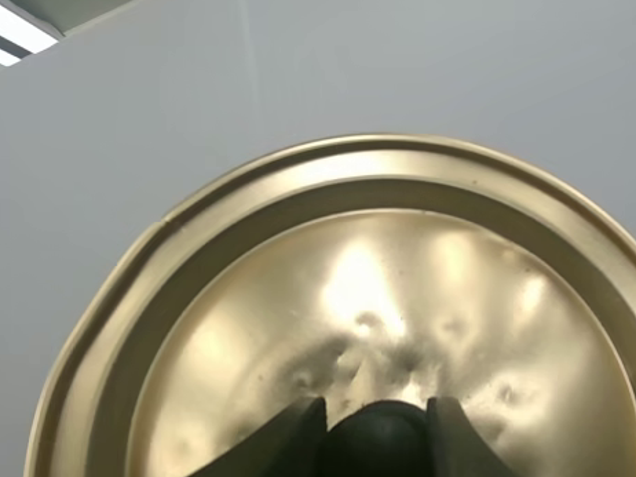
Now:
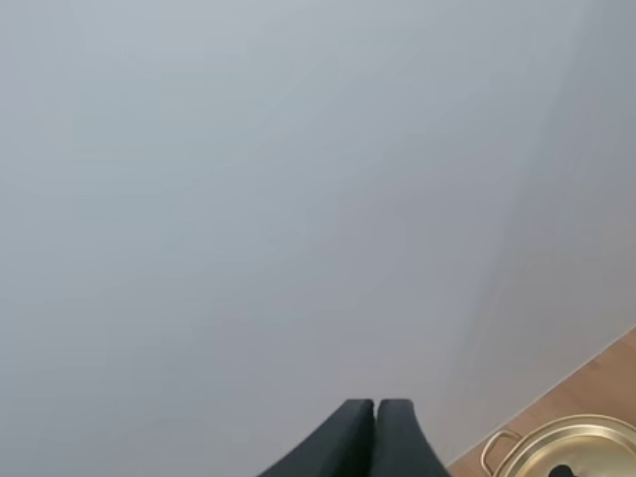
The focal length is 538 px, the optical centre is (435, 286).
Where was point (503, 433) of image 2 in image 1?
out of view
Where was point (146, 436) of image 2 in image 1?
out of view
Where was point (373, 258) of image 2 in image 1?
out of view
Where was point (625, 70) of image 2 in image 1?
out of view
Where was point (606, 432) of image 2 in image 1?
out of view
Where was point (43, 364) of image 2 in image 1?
out of view
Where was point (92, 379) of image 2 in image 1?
out of view
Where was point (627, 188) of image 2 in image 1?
out of view
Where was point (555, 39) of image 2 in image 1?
out of view
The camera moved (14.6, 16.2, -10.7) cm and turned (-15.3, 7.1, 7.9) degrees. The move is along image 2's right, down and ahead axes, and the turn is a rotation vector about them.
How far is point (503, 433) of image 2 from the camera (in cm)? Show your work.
In image 1: out of view, so can't triangulate
Depth by eye: about 67.5 cm
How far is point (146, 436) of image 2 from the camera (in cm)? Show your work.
In image 1: out of view, so can't triangulate
Depth by eye: about 53.6 cm
